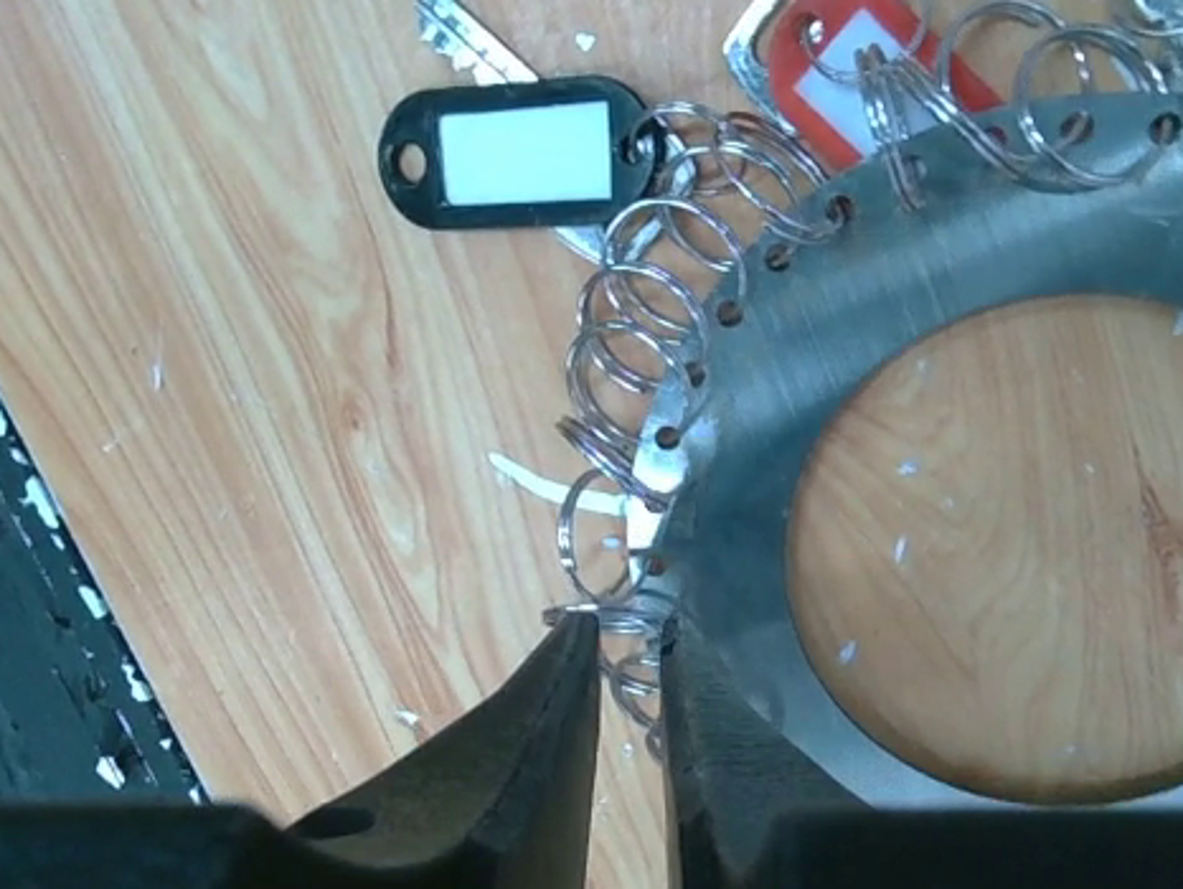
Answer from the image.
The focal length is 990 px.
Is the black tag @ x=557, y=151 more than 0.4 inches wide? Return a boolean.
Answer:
True
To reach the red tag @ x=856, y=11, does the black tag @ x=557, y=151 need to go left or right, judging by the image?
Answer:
right
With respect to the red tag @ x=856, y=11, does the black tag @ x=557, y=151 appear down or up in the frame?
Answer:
down
